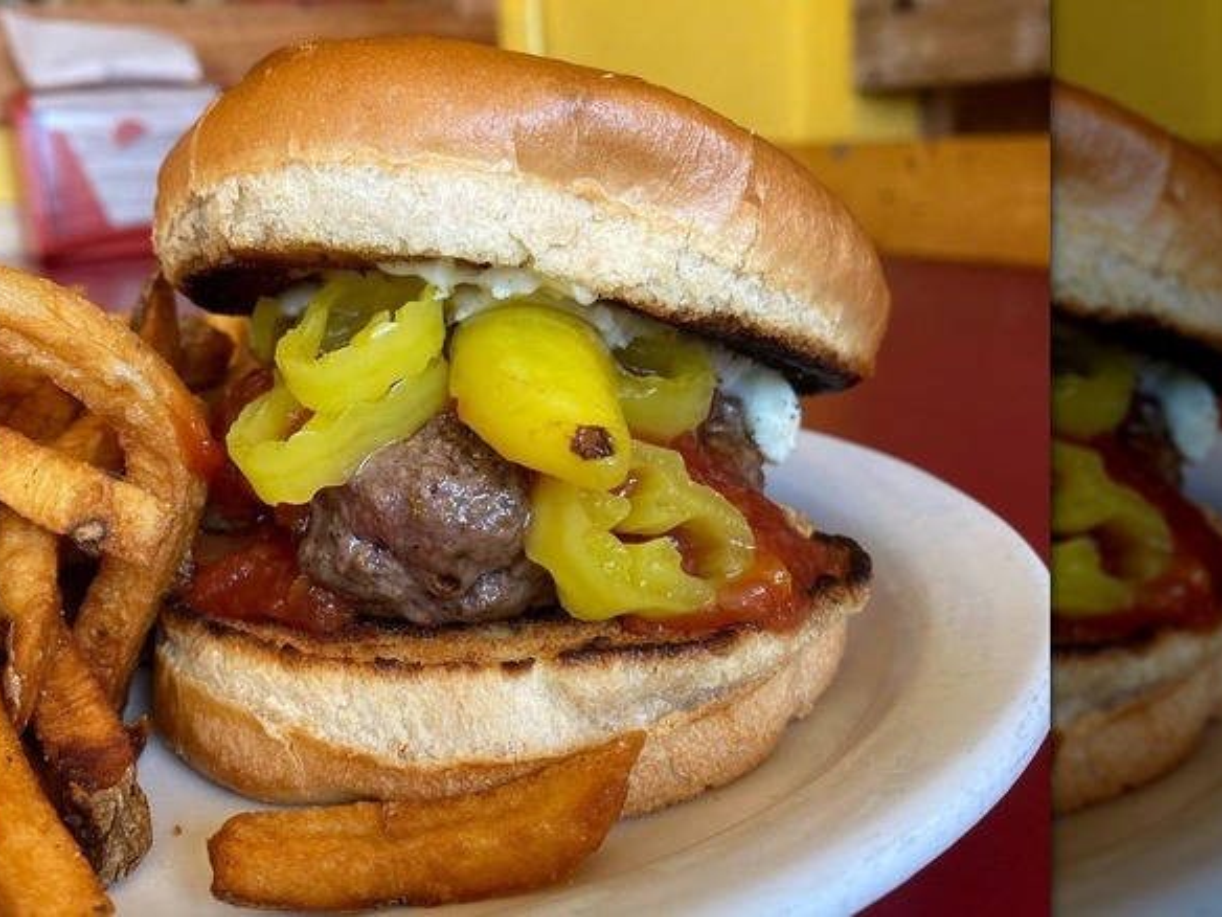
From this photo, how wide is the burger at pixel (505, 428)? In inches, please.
approximately 4.4in
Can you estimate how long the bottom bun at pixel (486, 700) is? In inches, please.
approximately 4.1in
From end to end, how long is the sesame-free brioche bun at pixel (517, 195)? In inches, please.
approximately 4.0in
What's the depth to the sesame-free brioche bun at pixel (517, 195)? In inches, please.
approximately 11.7in
